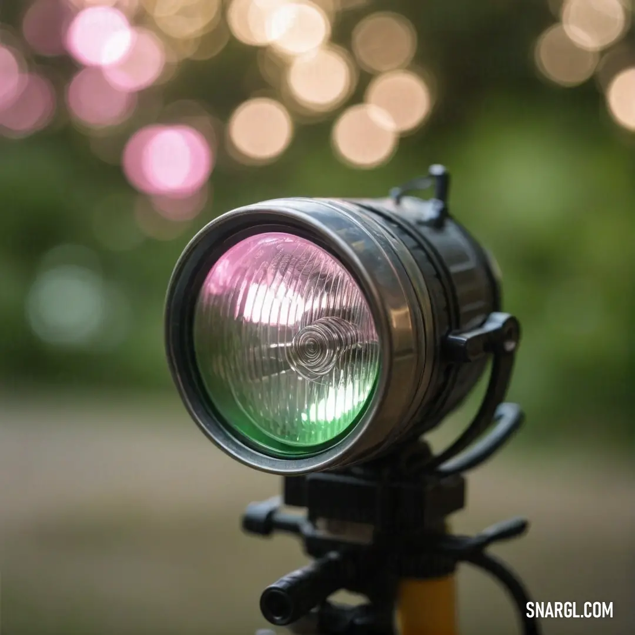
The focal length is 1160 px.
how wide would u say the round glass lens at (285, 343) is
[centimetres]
6.5
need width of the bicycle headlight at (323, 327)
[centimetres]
7.9
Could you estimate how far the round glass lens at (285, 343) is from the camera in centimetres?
34.4
